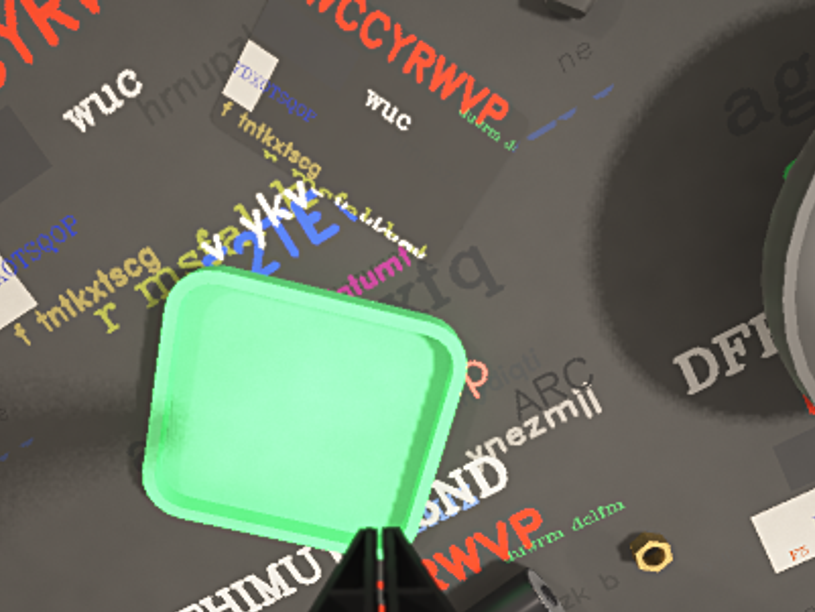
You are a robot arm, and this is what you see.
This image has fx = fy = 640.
The gripper needs to line up with the tray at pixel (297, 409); what side-to-side move does that take (inches)?
Answer:
1.1 inches to the left
What is the lateral distance, with direction, from the gripper tips to the card (inches)?
Answer:
0.1 inches to the left
Align with the nut: left or right?
Answer:
right
Is the spot at pixel (724, 452) less than 9 inches away from the gripper tips or not?
Answer:
yes
Is the gripper going to be short of the card even after moving 9 inches in the direction it points?
Answer:
no
Would the hand remain short of the tray following a 5 inches forward move along its axis?
Answer:
no
What vertical correction in the tool frame aligns the tool tip with the card (inches)?
Answer:
3.7 inches up
